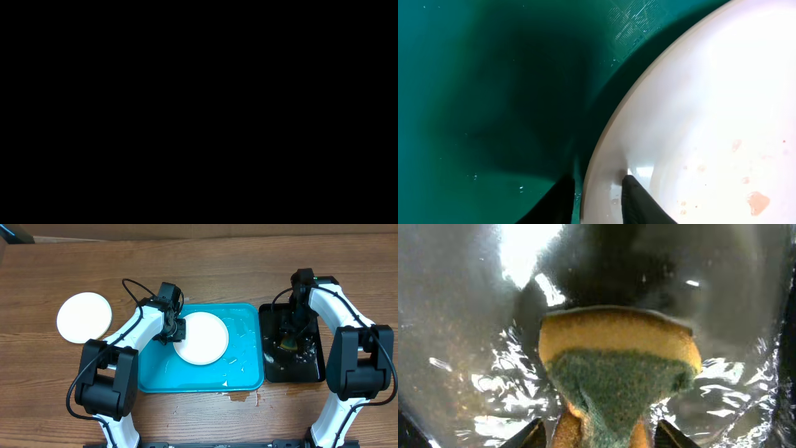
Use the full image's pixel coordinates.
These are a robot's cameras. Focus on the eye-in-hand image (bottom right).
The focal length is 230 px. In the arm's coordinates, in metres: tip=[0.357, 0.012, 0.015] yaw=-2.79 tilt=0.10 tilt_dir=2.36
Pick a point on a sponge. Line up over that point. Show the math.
Sponge: pixel (618, 356)
Where the gripper would land: (597, 402)
Error right in the picture ~ 0.005 m
Error up in the picture ~ 0.043 m
Picture right, in the arm's axes = (cos(yaw), sin(yaw)) = (cos(-2.79), sin(-2.79)) = (-0.939, -0.344)
Picture up, in the arm's axes = (-sin(yaw), cos(yaw)) = (0.344, -0.939)
Move = error right * picture right + error up * picture up = 0.005 * (-0.939, -0.344) + 0.043 * (0.344, -0.939) = (0.010, -0.042) m
New position = tip + move = (0.357, 0.012) + (0.010, -0.042) = (0.367, -0.030) m
Length of the move = sqrt(0.010**2 + (-0.042)**2) = 0.043 m
Lined up already (within 0.02 m)? 0.043 >= 0.02, so no
